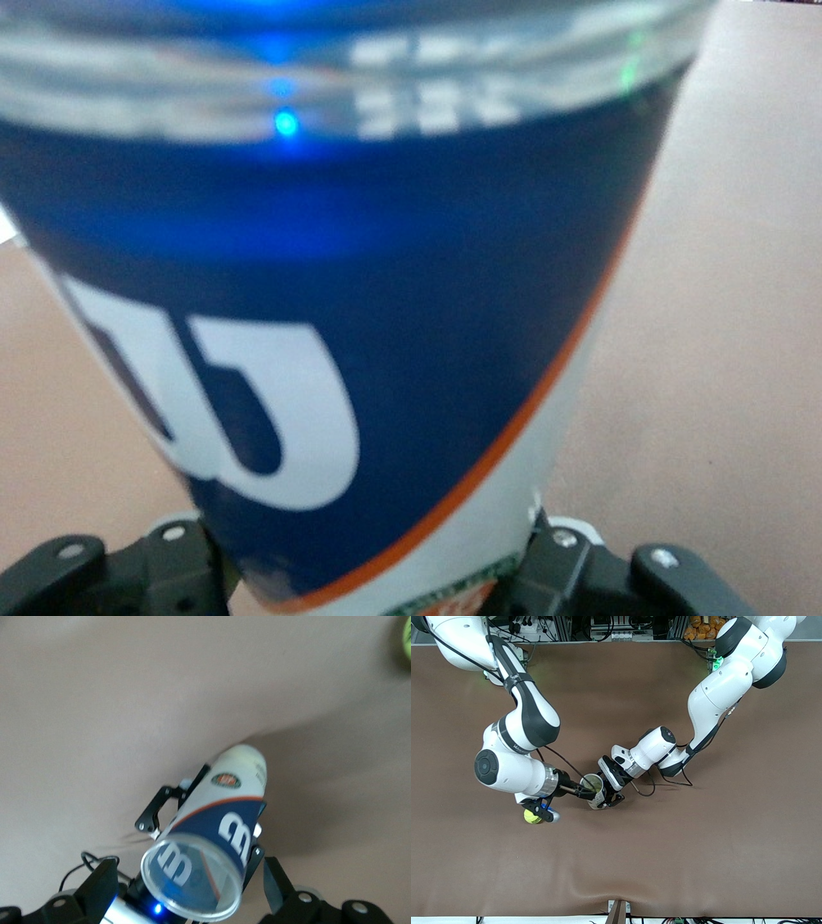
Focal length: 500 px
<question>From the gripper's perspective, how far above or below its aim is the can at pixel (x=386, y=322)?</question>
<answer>7.1 cm up</answer>
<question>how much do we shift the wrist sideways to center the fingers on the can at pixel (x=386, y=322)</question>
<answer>0.7 cm right</answer>
